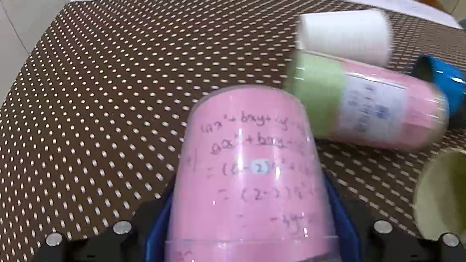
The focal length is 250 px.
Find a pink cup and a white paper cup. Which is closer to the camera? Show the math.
Pink cup: pixel (250, 211), depth: about 7.0 cm
White paper cup: pixel (355, 36), depth: about 21.6 cm
Comparison: 7.0 < 21.6
Closer: pink cup
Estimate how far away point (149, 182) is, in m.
0.18
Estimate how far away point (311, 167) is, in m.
0.09
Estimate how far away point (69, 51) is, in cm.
25.2
